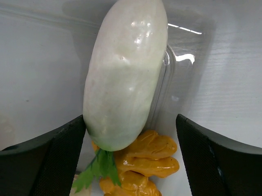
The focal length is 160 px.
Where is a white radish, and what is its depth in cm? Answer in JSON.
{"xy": [125, 73], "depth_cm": 11.0}
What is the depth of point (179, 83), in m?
0.166
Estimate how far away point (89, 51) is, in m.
0.163
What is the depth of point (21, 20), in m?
0.158
